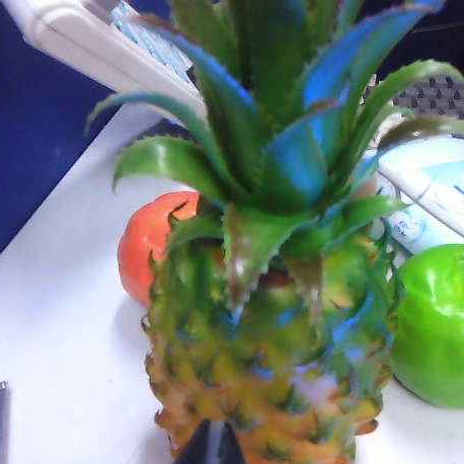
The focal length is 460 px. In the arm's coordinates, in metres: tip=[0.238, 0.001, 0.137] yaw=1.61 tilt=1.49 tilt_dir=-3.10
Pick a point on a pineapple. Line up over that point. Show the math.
Pineapple: pixel (267, 343)
Where the gripper would land: below the image
Error right in the image ≈ 0.011 m
Error up in the image ≈ 0.045 m
Image right, in the arm's axes = (cos(yaw), sin(yaw)) = (cos(1.61), sin(1.61)) = (-0.039, 0.999)
Image up, in the arm's axes = (-sin(yaw), cos(yaw)) = (-0.999, -0.039)
Move = error right × image right + error up × image up = 0.011 × (-0.039, 0.999) + 0.045 × (-0.999, -0.039) = (-0.045, 0.009) m
Goal = tip + move = (0.238, 0.001) + (-0.045, 0.009) = (0.193, 0.010) m
Distance to move = √((-0.045)² + 0.009²) = 0.046 m
Lined up to begin with (within 0.02 m)? 0.046 ≥ 0.02, so no
